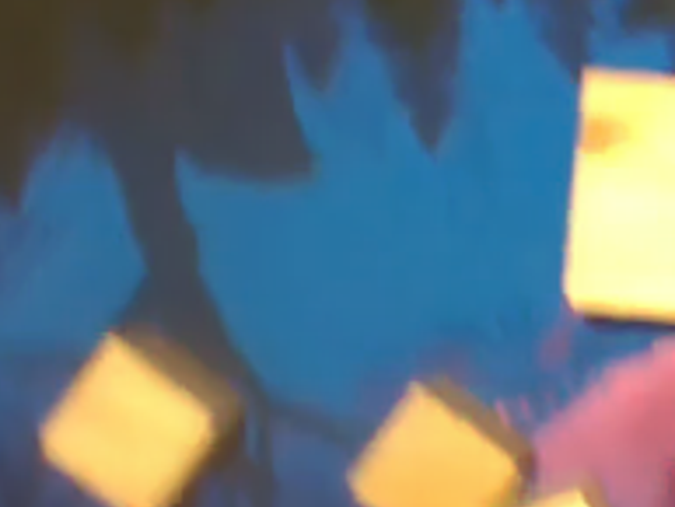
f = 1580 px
Prompt: Quick one: depth of the surface at (617, 501) in centimeters? A rough figure will do.
Response: about 38 centimeters

Prompt: How far into the scene is the surface at (624, 89), counting from the camera in centimeters? A rough figure will do.
Response: about 33 centimeters

Prompt: Estimate the distance that separates the surface at (617, 501) and the surface at (645, 26). Use centimeters. A rough figure will do.
Response: about 12 centimeters

Prompt: Depth-wise, the surface at (624, 239) or the surface at (540, 403): which comes first?
Response: the surface at (624, 239)

Prompt: What's the distance to the surface at (106, 256) from the camera position in centimeters? A rough figure will do.
Response: about 41 centimeters

Prompt: How far into the scene is the surface at (645, 26), counting from the camera in centimeters? A rough figure will do.
Response: about 38 centimeters

Prompt: I want to know how far the surface at (624, 239) is from the surface at (131, 477). Use centimeters. A rough figure will do.
Response: about 13 centimeters

